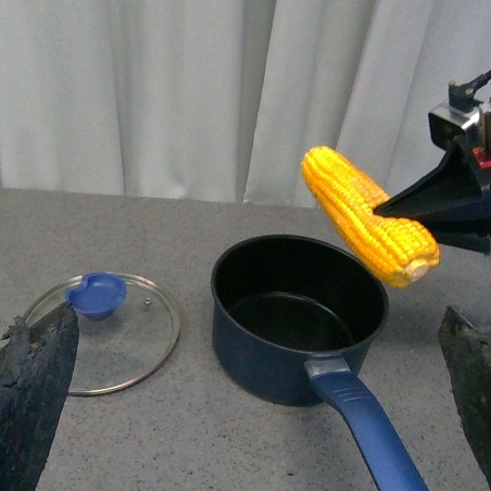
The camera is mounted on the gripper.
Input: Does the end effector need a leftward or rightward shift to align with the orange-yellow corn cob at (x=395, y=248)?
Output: right
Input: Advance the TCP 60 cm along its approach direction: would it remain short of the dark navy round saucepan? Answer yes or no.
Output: no
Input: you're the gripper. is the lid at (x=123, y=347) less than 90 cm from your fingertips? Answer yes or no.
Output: yes
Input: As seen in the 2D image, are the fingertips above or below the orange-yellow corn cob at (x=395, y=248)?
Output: below
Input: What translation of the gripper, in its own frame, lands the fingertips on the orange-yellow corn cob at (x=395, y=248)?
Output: 11.4 cm right; 8.3 cm down; 17.4 cm forward
